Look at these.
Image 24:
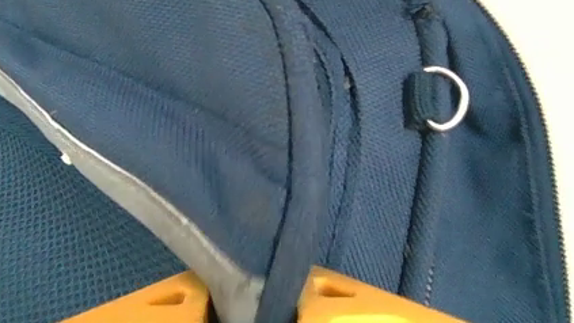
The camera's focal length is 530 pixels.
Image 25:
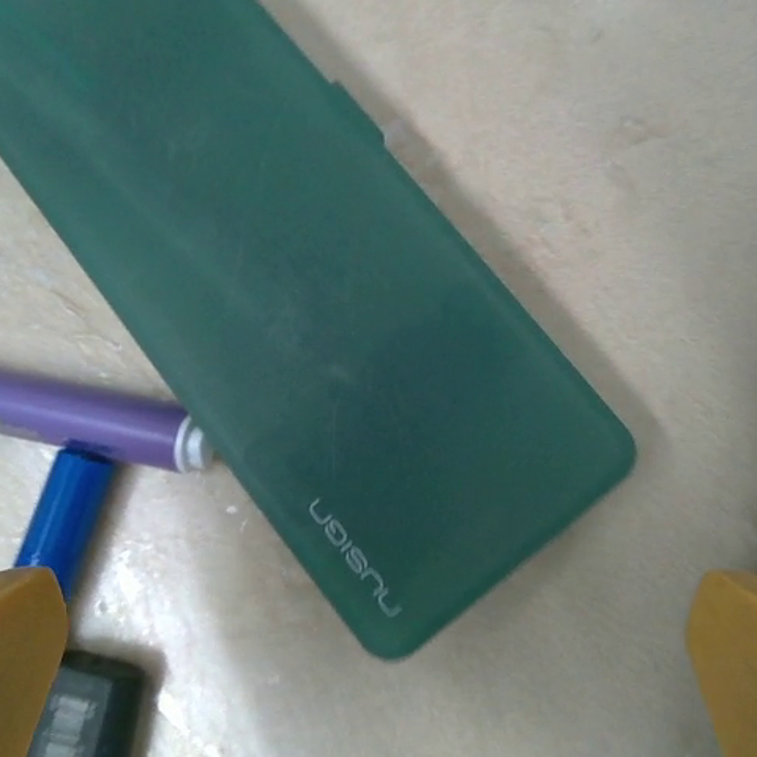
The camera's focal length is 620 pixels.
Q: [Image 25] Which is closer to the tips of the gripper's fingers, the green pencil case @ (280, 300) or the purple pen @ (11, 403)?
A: green pencil case
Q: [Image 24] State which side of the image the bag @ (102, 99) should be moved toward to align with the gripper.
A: right
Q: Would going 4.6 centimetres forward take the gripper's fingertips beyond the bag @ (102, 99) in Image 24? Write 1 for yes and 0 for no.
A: 1
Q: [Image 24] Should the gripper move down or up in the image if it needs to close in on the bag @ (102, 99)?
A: up
